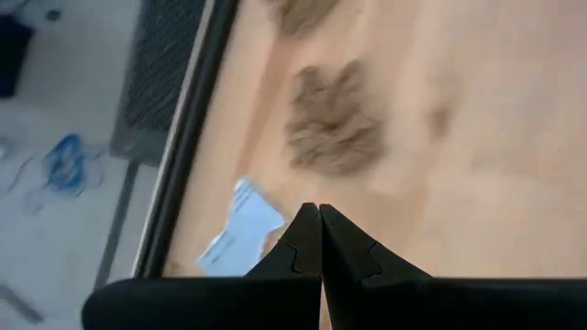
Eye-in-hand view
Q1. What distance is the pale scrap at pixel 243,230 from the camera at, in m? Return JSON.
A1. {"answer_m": 0.290}

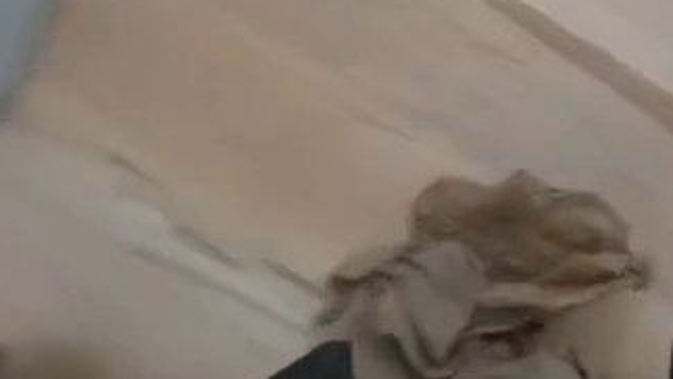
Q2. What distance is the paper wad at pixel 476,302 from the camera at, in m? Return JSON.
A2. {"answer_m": 0.139}

